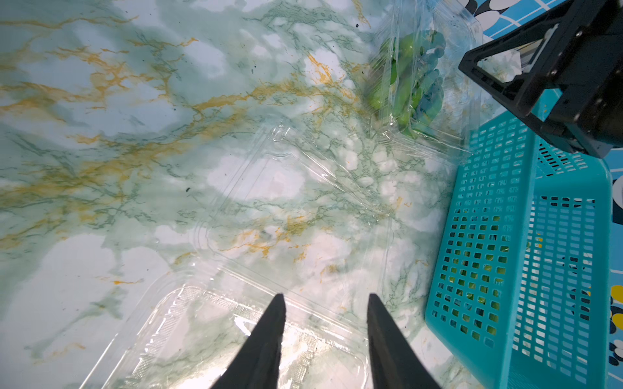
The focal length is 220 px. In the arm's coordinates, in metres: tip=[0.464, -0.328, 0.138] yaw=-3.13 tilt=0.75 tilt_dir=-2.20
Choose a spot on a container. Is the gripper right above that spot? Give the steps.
Container: at (422, 99)
Spot straight below the gripper: (259, 257)
Offset right in the image: about 0.181 m
Offset up in the image: about 0.163 m
Image right, in the arm's axes = (cos(yaw), sin(yaw)) = (cos(-3.13), sin(-3.13)) = (-1.000, -0.012)
Image up, in the arm's axes = (-sin(yaw), cos(yaw)) = (0.012, -1.000)
Move = offset right * image right + offset up * image up = 0.181 * (-1.000, -0.012) + 0.163 * (0.012, -1.000) = (-0.179, -0.165) m
Target = tip + move = (0.464, -0.328) + (-0.179, -0.165) = (0.285, -0.493) m
Distance to move = sqrt((-0.179)^2 + (-0.165)^2) = 0.243 m
Lined up (within 0.02 m)? 0.243 >= 0.02, so no
